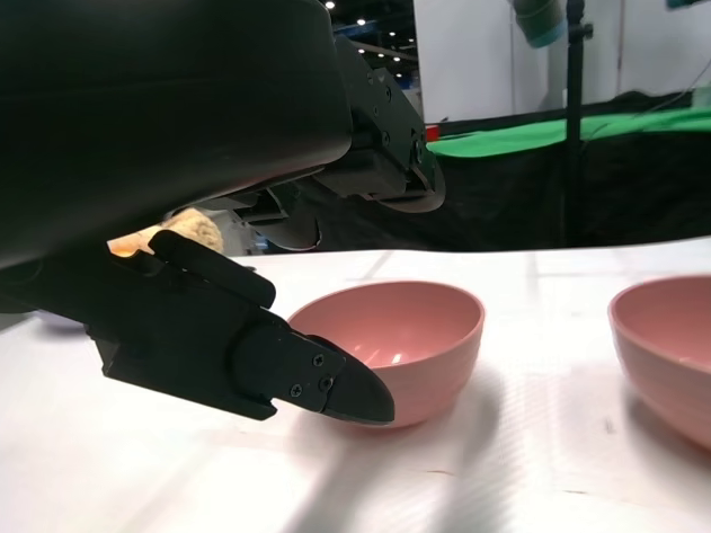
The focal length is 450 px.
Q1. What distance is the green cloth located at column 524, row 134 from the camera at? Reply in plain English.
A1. The camera is 0.870 m from the green cloth located at column 524, row 134.

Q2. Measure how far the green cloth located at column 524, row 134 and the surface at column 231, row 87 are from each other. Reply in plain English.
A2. Somewhere around 0.904 m.

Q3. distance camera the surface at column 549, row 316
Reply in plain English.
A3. Roughly 0.366 m.

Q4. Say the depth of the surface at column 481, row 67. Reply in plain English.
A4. It's about 1.897 m away.

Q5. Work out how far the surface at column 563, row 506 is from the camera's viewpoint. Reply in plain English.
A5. The camera is 0.186 m from the surface at column 563, row 506.

